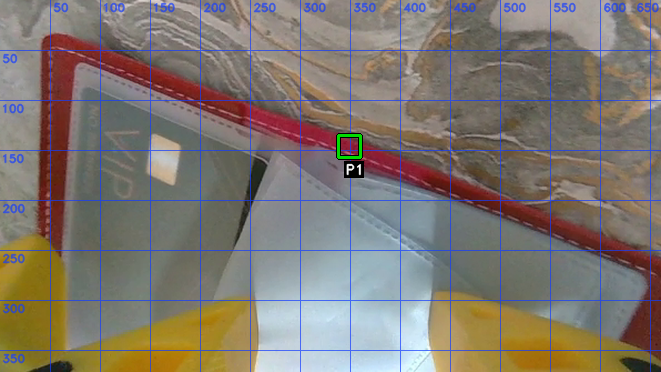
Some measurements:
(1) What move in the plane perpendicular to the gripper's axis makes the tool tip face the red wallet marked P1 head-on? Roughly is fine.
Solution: Right 0 centimetres / up 3 centimetres
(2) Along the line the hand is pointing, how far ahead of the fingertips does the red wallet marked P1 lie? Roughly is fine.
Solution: 2 centimetres
